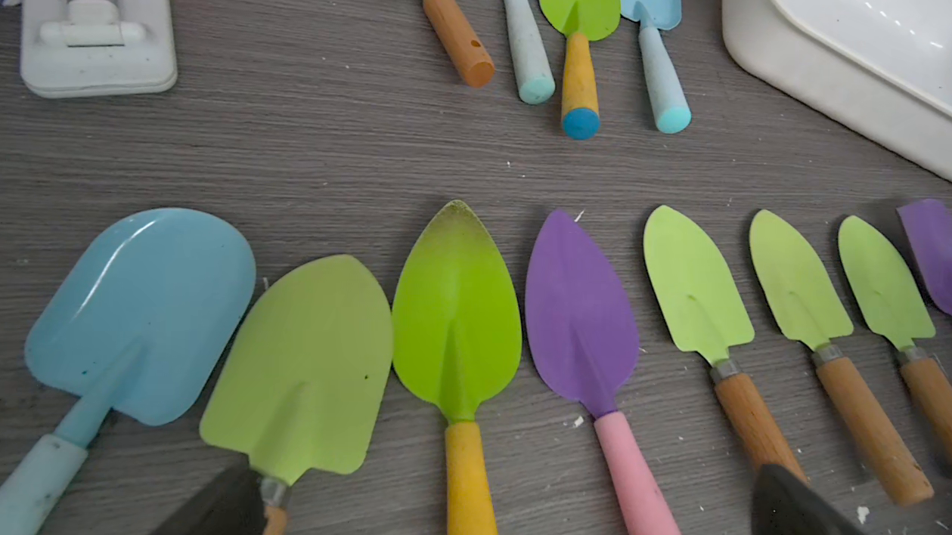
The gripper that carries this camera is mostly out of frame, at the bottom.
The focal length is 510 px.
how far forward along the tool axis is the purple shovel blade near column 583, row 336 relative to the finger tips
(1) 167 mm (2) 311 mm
1
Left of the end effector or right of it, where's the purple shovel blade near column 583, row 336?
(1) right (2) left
1
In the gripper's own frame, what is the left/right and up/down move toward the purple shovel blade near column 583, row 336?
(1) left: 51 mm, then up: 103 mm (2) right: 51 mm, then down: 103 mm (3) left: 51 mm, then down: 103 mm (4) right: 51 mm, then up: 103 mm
2
